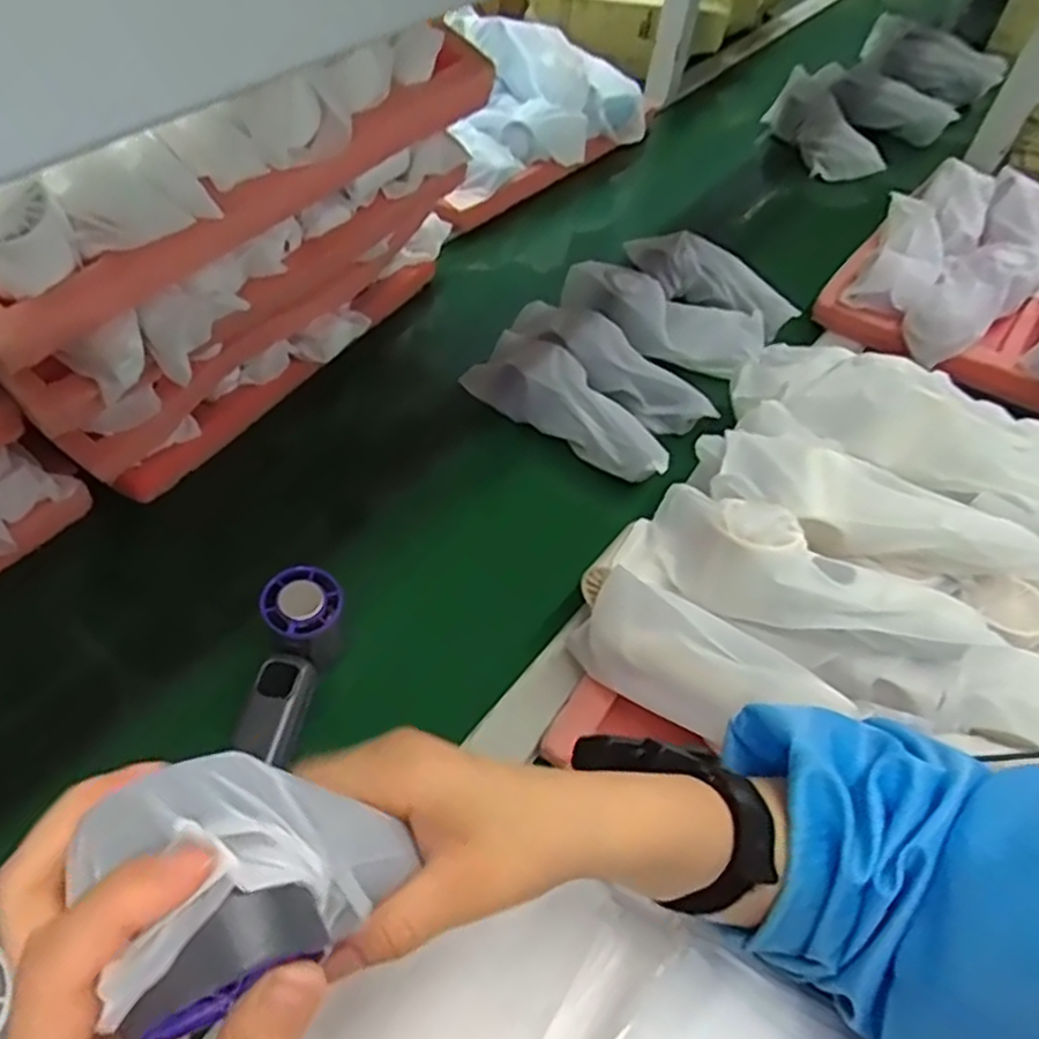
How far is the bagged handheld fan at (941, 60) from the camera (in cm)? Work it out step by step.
Endpoints: (873, 26), (1001, 82)
Actual size ≈ 21.7 cm
Apparent size = √((1001 − 873)² + (82 − 26)²) = 140 px
Focal length ≈ 780 px
Depth = focal length × actual size / apparent size = 780 × 21.7 / 140 = 120.9 cm
